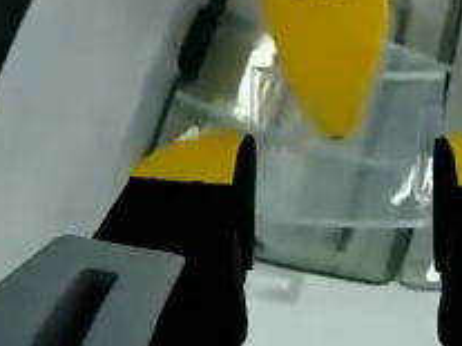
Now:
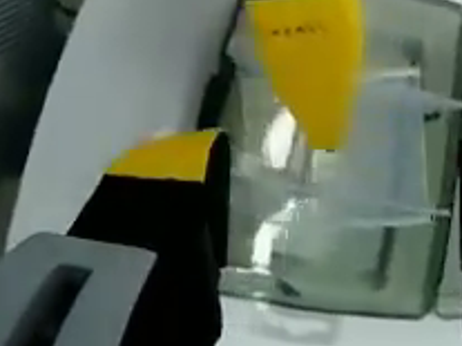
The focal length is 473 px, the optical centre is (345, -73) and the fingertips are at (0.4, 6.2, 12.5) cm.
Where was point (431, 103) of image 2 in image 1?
[417, 63]
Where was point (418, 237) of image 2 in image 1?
[387, 201]
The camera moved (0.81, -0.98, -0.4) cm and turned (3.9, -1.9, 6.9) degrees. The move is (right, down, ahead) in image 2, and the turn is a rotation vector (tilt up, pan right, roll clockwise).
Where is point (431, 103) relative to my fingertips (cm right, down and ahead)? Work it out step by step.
Match in image 1: (417, 63)
Lens distortion: too large to triangulate
Estimated depth ≈ 20.7 cm
Right of the camera ≈ 4.0 cm
Down from the camera ≈ 8.2 cm
Offset = (right, down, depth) - fingertips = (4.0, 8.2, 20.7) - (0.4, 6.2, 12.5) = (3.6, 2.0, 8.2) cm
If I closed now, would that point be between the fingertips? no
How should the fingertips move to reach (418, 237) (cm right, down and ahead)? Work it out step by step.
Match in image 1: (387, 201)
Lens distortion: too large to triangulate
Estimated depth ≈ 19.0 cm
Right of the camera ≈ 3.5 cm
Down from the camera ≈ 14.9 cm
Offset = (right, down, depth) - fingertips = (3.5, 14.9, 19.0) - (0.4, 6.2, 12.5) = (3.1, 8.7, 6.5) cm
If I closed now, would that point be between the fingertips? no
